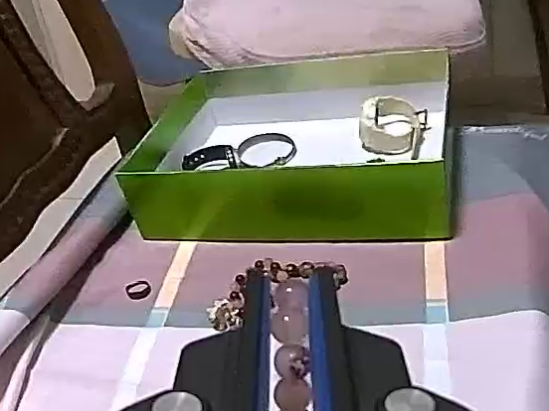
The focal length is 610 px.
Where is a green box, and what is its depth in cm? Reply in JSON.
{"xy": [398, 199], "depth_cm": 45.0}
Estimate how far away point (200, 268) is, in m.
0.49
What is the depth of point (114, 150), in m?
0.62
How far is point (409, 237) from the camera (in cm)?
46.6
